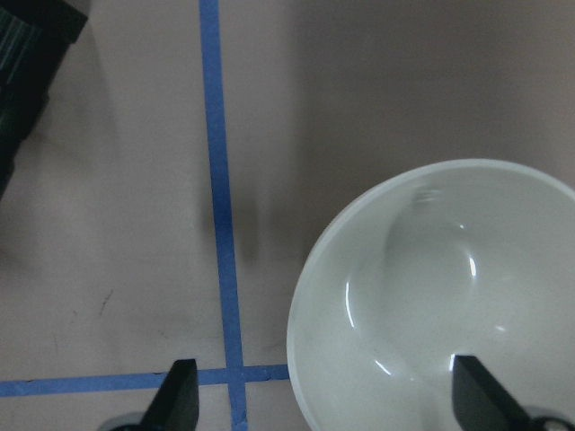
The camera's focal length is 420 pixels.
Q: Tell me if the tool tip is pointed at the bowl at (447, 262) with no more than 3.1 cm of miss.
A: no
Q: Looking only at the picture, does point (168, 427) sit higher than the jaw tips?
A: No.
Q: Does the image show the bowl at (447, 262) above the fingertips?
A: Yes.
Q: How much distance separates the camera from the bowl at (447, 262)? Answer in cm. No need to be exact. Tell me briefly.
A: The z-distance from the camera to the bowl at (447, 262) is 23 cm.
